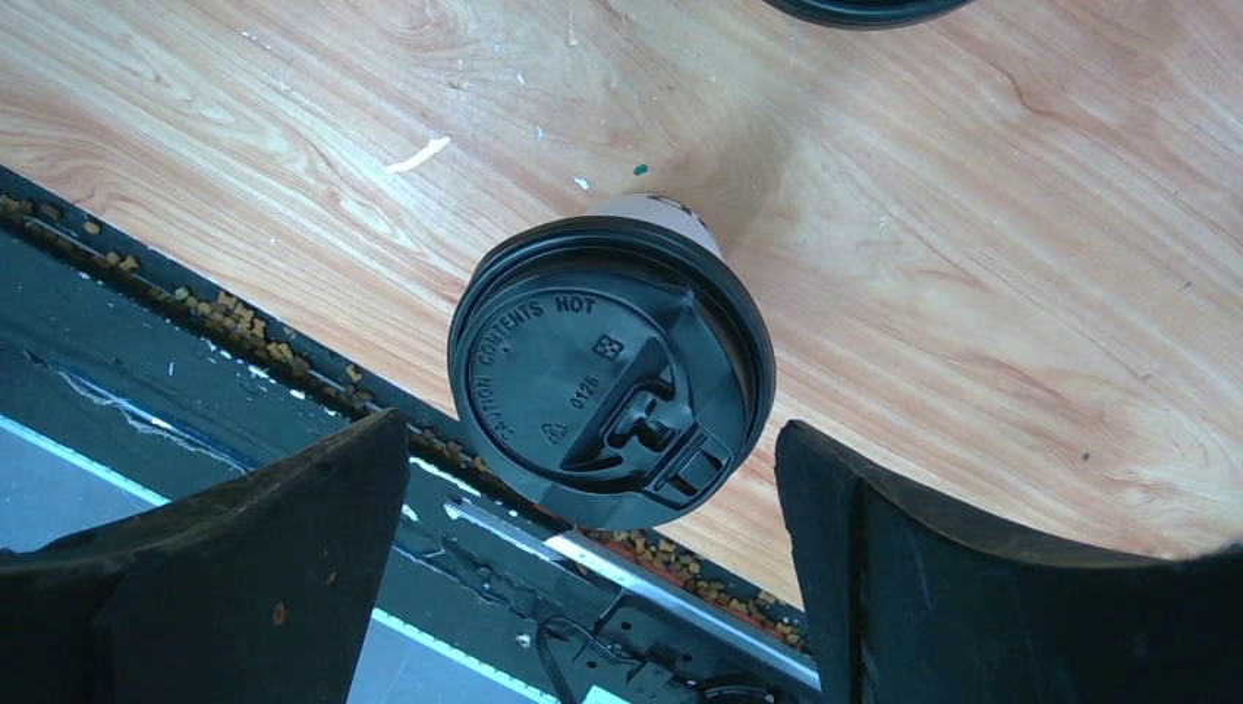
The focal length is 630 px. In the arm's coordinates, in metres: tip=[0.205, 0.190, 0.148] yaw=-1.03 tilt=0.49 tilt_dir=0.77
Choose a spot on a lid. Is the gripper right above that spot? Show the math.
Lid: at (610, 348)
Spot straight below the gripper: (600, 395)
Offset right in the image ~ 0.002 m
Offset up in the image ~ 0.014 m
Image right, in the arm's axes = (cos(yaw), sin(yaw)) = (cos(-1.03), sin(-1.03)) = (0.515, -0.857)
Image up, in the arm's axes = (-sin(yaw), cos(yaw)) = (0.857, 0.515)
Move = offset right * image right + offset up * image up = 0.002 * (0.515, -0.857) + 0.014 * (0.857, 0.515) = (0.013, 0.005) m
Target = tip + move = (0.205, 0.190) + (0.013, 0.005) = (0.218, 0.195) m
Length of the move = sqrt(0.013**2 + 0.005**2) = 0.014 m
Lined up (within 0.02 m)? 0.014 < 0.02, so yes
